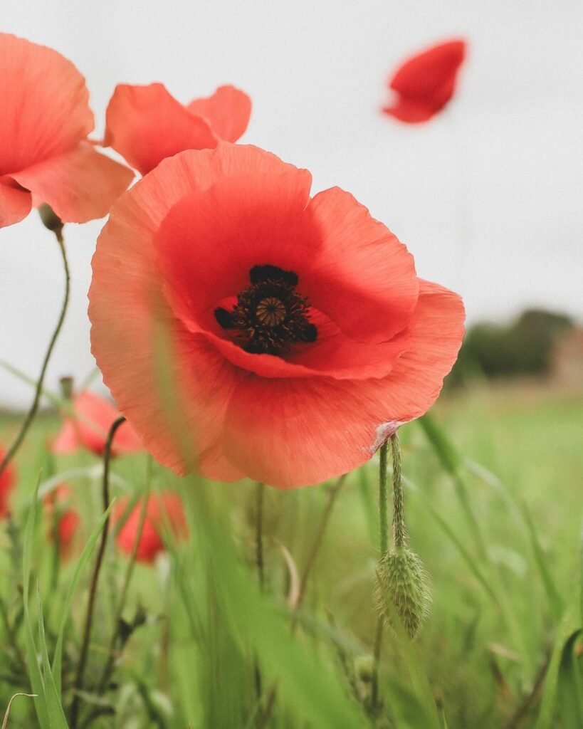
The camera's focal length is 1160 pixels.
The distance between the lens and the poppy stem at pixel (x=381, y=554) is 0.22 m.
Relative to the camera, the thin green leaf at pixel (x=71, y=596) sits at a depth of 0.22 m.
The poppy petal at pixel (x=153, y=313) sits 0.21 m from the camera.
